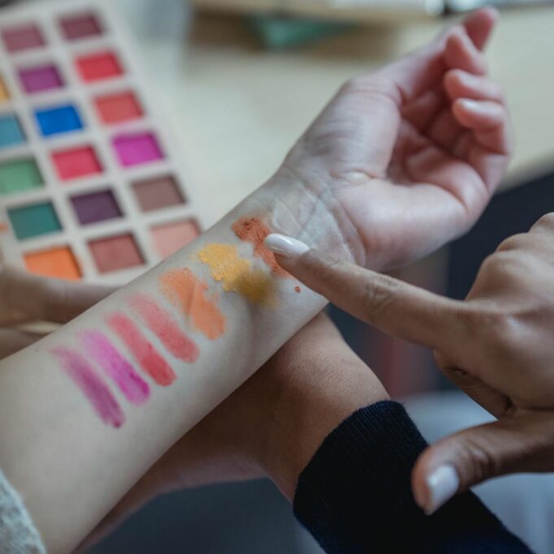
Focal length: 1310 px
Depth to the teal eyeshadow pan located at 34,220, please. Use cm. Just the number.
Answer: 62.7
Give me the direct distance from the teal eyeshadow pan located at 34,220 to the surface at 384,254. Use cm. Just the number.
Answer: 16.8
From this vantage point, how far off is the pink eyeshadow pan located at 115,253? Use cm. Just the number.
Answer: 62.1
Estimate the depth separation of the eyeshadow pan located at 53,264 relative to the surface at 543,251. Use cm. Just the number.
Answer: 11.0
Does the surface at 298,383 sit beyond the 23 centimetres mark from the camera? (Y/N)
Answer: Y.
